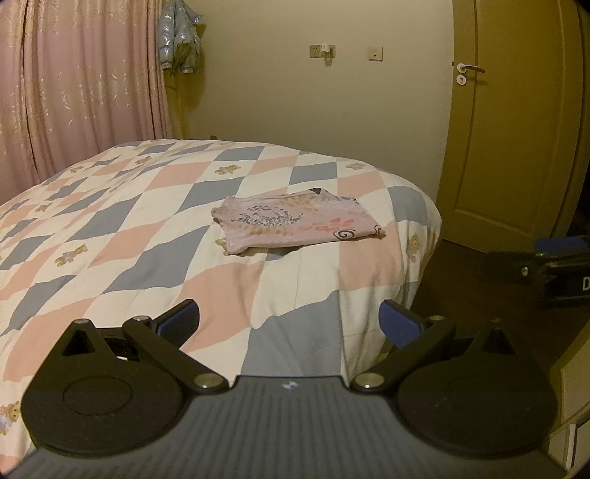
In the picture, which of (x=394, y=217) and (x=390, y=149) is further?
(x=390, y=149)

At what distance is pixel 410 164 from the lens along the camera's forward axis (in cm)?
153.7

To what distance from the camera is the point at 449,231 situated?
1423 mm

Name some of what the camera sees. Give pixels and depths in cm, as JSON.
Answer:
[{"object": "folded garment", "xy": [295, 224], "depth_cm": 48.2}, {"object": "bed", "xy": [111, 235], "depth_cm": 50.5}, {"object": "door", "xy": [509, 121], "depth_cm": 96.3}]

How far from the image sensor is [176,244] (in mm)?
448

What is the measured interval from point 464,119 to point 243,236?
4.383 feet

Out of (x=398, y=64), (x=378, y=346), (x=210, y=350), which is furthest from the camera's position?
(x=398, y=64)

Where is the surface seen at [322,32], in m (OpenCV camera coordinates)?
(0.217, -1.288, 1.377)

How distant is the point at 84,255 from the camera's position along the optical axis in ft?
1.488

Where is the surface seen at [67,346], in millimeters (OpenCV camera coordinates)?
(-74, 37, 62)

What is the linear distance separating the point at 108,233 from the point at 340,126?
1528 mm

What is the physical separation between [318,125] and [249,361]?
1.713 metres

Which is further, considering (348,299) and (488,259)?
(348,299)

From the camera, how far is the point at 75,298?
31.5 centimetres

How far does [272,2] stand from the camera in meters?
1.385

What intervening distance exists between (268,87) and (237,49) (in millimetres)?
441

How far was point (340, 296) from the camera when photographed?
34.1cm

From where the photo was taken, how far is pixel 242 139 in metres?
2.093
